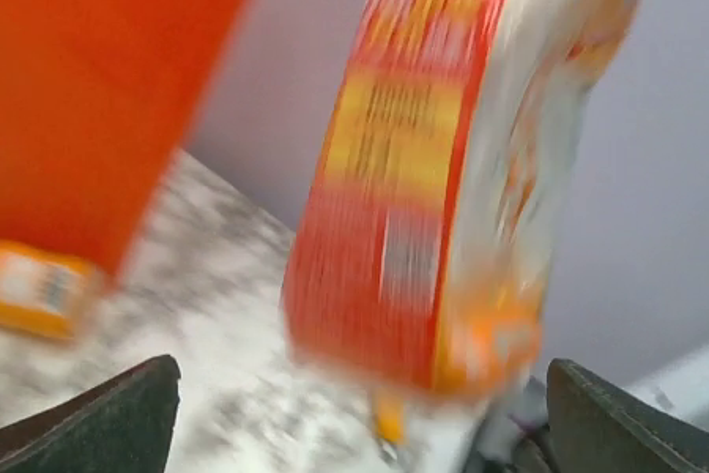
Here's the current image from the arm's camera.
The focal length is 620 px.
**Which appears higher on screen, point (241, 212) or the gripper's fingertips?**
point (241, 212)

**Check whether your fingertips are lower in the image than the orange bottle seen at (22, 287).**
yes

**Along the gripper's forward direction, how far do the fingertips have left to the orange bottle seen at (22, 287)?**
around 208 millimetres

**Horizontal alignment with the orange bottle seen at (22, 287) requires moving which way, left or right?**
left

